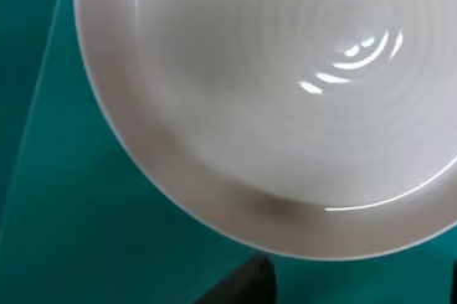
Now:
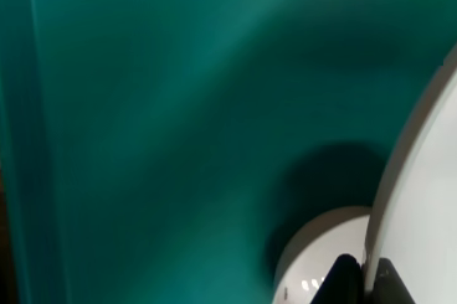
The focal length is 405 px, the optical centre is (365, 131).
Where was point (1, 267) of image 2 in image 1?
out of view
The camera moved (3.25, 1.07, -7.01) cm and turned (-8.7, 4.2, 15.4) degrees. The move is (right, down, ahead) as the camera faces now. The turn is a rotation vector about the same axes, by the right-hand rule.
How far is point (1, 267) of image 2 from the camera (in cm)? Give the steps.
Match in image 1: out of view, so can't triangulate
Depth by eye ~ 21.2 cm
